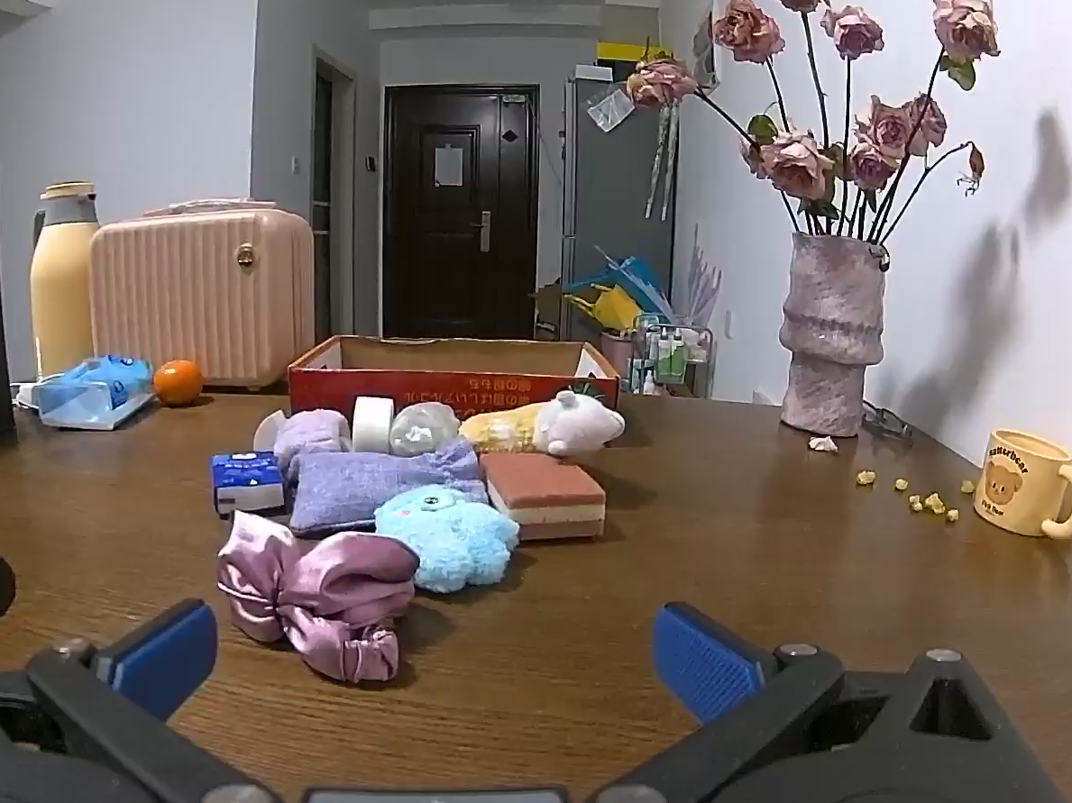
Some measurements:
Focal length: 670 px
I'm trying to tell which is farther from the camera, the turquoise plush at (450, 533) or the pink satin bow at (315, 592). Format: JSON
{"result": "turquoise plush"}
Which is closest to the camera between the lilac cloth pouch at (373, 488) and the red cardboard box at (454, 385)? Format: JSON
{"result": "lilac cloth pouch"}
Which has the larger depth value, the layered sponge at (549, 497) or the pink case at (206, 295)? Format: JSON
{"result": "pink case"}
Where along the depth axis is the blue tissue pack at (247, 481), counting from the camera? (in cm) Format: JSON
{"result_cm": 48.8}
